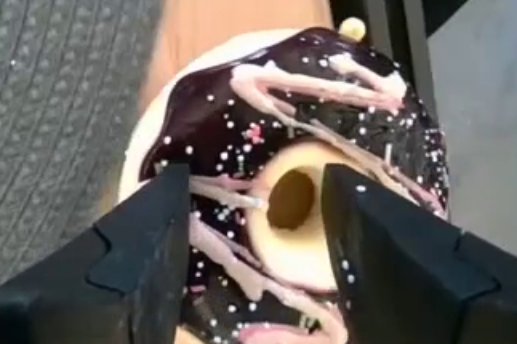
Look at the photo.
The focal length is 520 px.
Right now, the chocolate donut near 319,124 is 0.8 in from the gripper tips.
